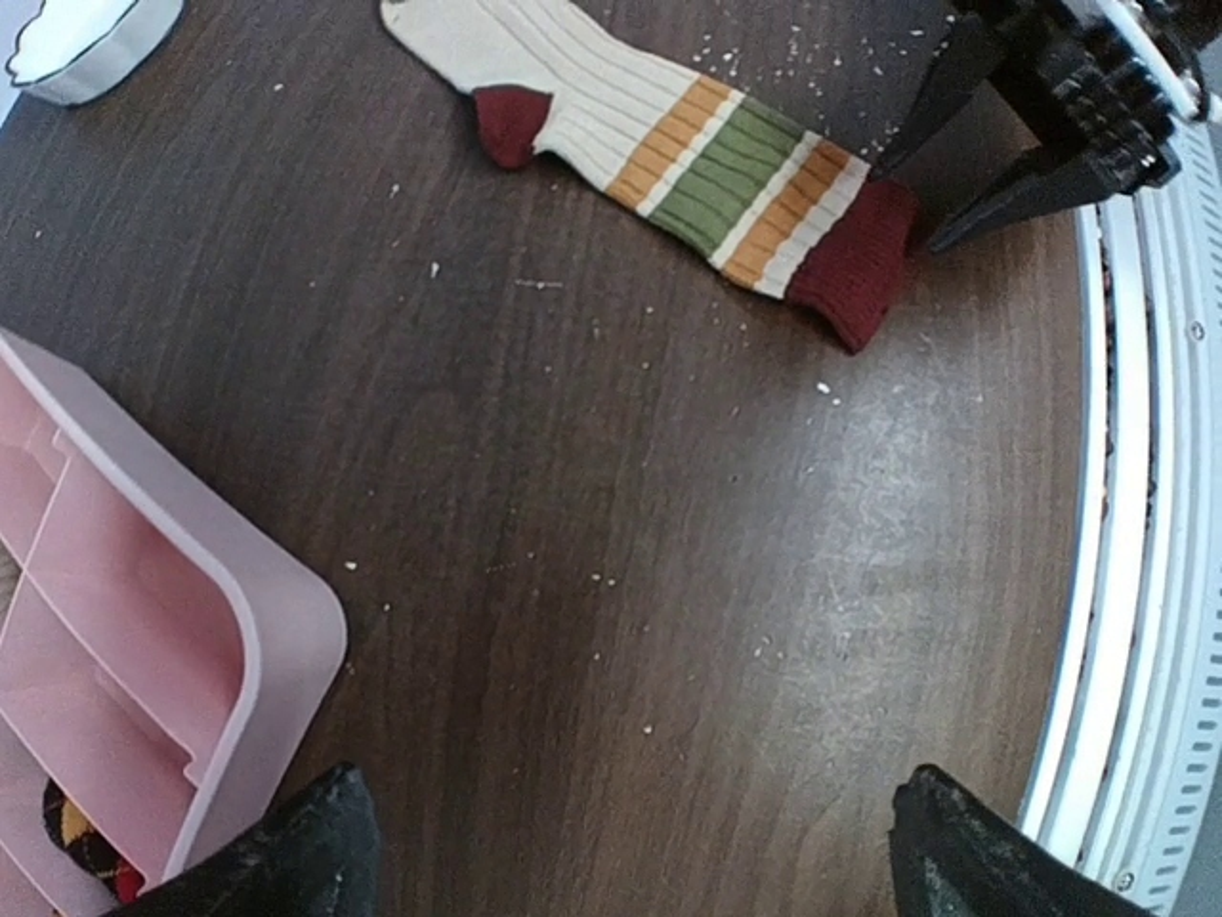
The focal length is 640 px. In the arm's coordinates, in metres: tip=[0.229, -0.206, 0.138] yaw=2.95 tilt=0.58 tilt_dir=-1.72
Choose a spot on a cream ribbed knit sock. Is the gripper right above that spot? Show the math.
Cream ribbed knit sock: at (650, 134)
Going straight down, the gripper lands at: (644, 683)
Offset right in the picture ≈ 0.003 m
Offset up in the picture ≈ 0.222 m
Picture right, in the arm's axes = (cos(yaw), sin(yaw)) = (cos(2.95), sin(2.95)) = (-0.982, 0.190)
Picture up, in the arm's axes = (-sin(yaw), cos(yaw)) = (-0.190, -0.982)
Move = offset right × picture right + offset up × picture up = 0.003 × (-0.982, 0.190) + 0.222 × (-0.190, -0.982) = (-0.045, -0.217) m
Goal = tip + move = (0.229, -0.206) + (-0.045, -0.217) = (0.184, -0.423) m
Distance to move = √((-0.045)² + (-0.217)²) = 0.222 m
Lined up (within 0.02 m)? 0.222 ≥ 0.02, so no
